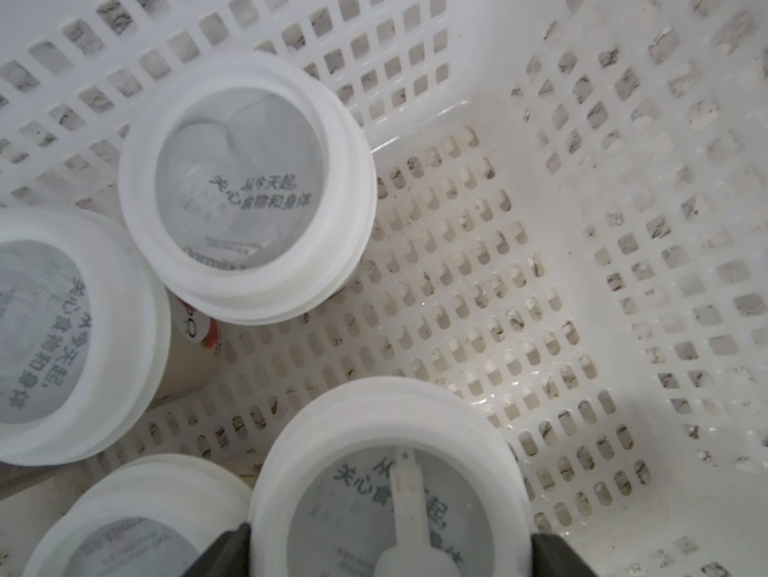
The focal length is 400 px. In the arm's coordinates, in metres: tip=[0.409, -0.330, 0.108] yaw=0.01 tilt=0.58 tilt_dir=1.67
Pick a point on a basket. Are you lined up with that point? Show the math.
Basket: pixel (736, 210)
Spot straight below the gripper: (390, 533)
Error right in the picture: about 0.090 m
Error up in the picture: about 0.078 m
Picture right, in the arm's axes = (cos(yaw), sin(yaw)) = (cos(0.01), sin(0.01)) = (1.000, 0.010)
Picture up, in the arm's axes = (-sin(yaw), cos(yaw)) = (-0.010, 1.000)
Move = error right * picture right + error up * picture up = 0.090 * (1.000, 0.010) + 0.078 * (-0.010, 1.000) = (0.089, 0.079) m
New position = tip + move = (0.409, -0.330) + (0.089, 0.079) = (0.498, -0.251) m
Length of the move = sqrt(0.089^2 + 0.079^2) = 0.119 m
Lined up (within 0.02 m)? 0.119 >= 0.02, so no
